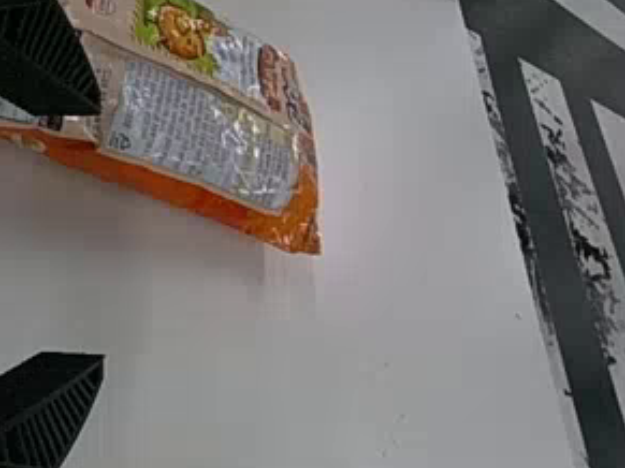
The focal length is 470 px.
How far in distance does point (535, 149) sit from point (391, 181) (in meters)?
2.22

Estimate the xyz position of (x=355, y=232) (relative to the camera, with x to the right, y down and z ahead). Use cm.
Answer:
(3.4, -0.1, 38.5)

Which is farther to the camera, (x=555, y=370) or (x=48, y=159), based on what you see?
(x=555, y=370)

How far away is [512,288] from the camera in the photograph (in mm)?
480

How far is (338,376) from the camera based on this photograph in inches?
12.82

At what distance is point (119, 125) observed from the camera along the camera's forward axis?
0.22 meters

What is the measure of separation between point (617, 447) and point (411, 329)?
1.97 metres

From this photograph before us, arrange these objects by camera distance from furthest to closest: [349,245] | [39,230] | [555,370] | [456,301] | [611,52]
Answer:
[611,52]
[555,370]
[456,301]
[349,245]
[39,230]

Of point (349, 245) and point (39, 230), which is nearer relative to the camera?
point (39, 230)

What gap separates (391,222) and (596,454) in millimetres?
1844

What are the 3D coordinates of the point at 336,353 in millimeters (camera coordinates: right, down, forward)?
(16, 84, 331)

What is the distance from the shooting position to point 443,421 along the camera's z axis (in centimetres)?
36.7

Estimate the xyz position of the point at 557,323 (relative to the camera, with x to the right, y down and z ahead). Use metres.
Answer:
(0.964, 0.354, 1.932)

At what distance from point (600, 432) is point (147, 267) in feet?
6.84

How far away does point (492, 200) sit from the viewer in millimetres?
517

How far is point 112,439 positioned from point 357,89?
363 millimetres

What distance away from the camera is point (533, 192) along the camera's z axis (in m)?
2.20

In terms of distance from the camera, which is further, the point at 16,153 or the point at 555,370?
the point at 555,370

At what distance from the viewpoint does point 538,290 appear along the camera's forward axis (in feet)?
6.35

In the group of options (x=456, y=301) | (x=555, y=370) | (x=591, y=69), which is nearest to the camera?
(x=456, y=301)

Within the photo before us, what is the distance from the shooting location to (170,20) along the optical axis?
0.860ft

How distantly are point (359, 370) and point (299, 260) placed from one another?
0.293 feet

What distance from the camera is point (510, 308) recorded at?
0.47 meters
